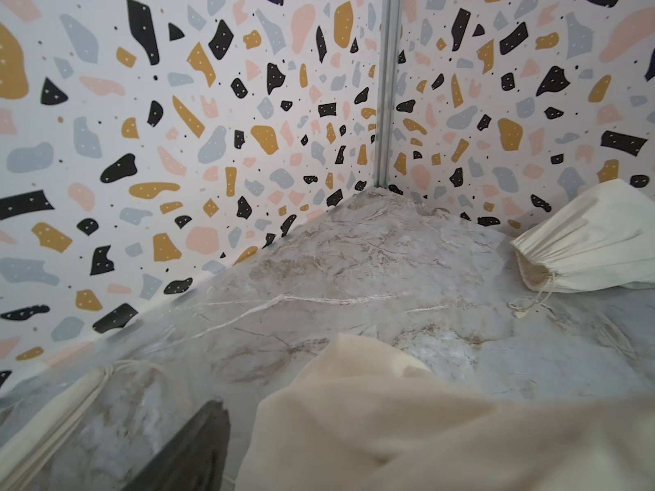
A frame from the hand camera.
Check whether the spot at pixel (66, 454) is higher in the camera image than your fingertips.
No.
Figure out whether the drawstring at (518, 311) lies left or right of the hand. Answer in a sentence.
The answer is right.
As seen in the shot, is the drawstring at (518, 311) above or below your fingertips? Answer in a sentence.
In the shot, the drawstring at (518, 311) is above the fingertips.
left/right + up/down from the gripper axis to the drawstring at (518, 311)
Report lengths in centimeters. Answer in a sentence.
It's 28.3 cm to the right and 16.4 cm down.
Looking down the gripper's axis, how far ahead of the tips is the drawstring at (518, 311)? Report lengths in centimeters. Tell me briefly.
About 26.5 cm along the axis.
